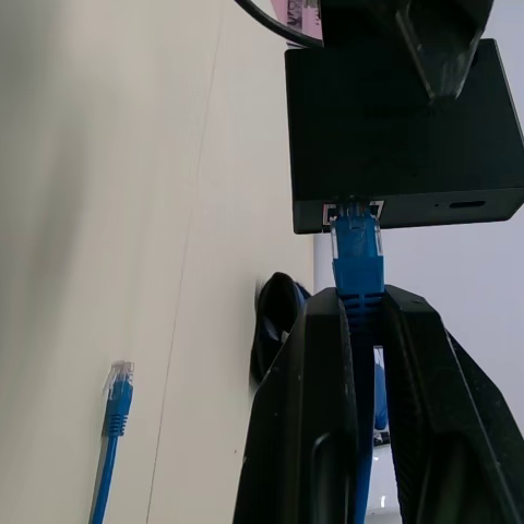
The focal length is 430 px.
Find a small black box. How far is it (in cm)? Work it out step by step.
Position in the image: (443, 163)
Endpoints: (289, 142), (519, 130)
Span in the image = sqrt((519 - 289)^2 + (142 - 130)^2) = 230 px
Physical span: about 5.5 cm
Distance = focal length * physical span / span in the image = 430 * 5.5 / 230 = 10.3 cm
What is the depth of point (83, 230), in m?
0.238
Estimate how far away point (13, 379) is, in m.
0.188
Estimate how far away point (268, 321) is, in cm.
43.7
